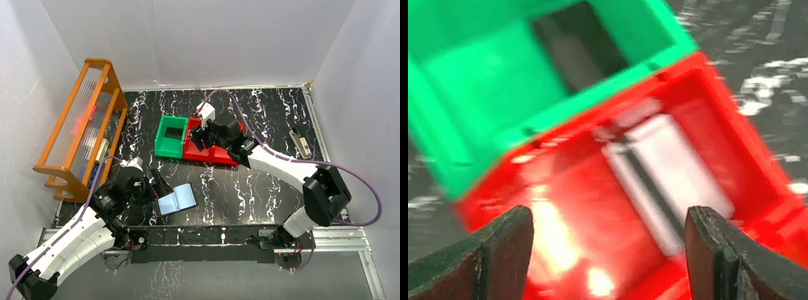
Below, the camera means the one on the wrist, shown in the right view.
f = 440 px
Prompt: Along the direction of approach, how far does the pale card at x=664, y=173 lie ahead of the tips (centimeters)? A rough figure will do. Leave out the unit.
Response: 12

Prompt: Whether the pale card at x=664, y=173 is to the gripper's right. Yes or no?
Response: yes

